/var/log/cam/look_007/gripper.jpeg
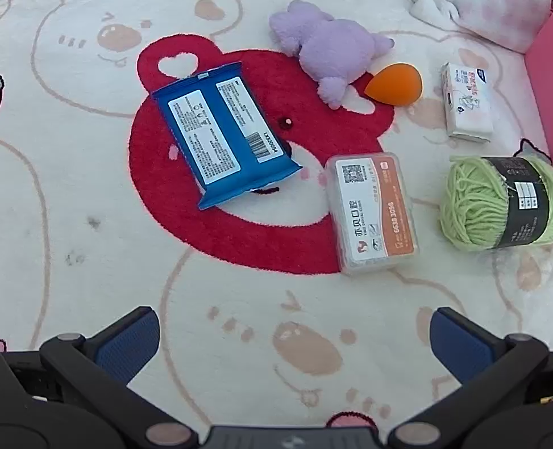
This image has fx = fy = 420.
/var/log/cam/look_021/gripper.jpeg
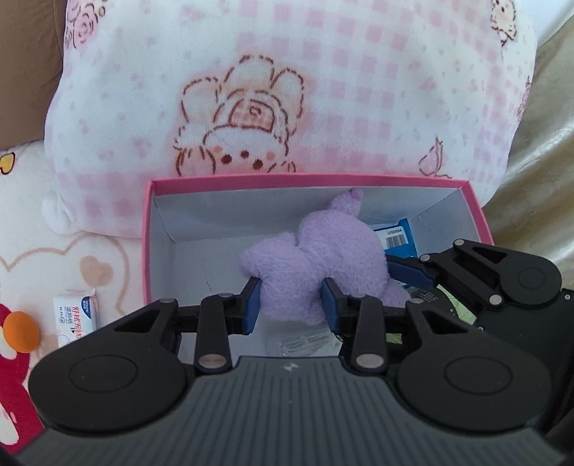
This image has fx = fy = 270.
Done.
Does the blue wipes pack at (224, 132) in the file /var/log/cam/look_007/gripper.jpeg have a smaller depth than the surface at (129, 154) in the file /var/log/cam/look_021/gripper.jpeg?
no
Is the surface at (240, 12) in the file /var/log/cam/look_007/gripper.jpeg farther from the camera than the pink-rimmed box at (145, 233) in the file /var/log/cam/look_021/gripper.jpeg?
yes
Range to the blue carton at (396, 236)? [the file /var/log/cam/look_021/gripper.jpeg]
279 millimeters
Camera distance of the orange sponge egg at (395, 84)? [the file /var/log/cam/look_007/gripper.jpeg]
362 millimeters
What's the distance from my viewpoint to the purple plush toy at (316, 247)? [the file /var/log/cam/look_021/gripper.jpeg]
165 millimeters
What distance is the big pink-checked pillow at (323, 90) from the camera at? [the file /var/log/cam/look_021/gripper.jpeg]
197 millimeters
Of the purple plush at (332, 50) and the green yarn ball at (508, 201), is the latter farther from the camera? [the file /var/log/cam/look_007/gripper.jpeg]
no
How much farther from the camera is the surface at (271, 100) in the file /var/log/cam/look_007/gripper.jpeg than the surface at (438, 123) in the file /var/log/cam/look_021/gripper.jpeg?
130 millimeters
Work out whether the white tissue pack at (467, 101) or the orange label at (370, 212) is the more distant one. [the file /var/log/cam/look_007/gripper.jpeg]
the white tissue pack
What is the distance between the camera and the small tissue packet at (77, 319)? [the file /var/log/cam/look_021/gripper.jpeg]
162 millimeters
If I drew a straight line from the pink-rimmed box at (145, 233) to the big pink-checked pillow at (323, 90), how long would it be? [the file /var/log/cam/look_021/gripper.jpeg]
167 millimeters
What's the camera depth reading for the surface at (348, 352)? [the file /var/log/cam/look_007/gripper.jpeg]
296 millimeters
